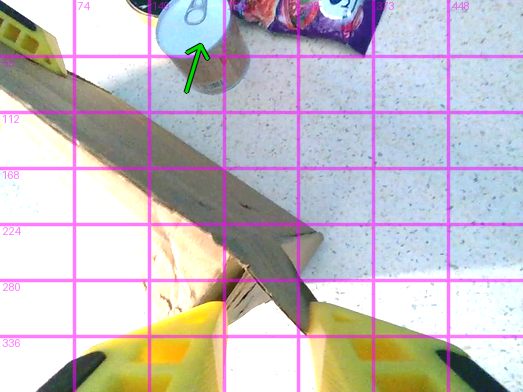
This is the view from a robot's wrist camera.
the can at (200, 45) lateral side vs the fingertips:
left
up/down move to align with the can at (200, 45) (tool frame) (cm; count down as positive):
-7.0
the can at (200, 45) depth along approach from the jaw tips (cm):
24.8
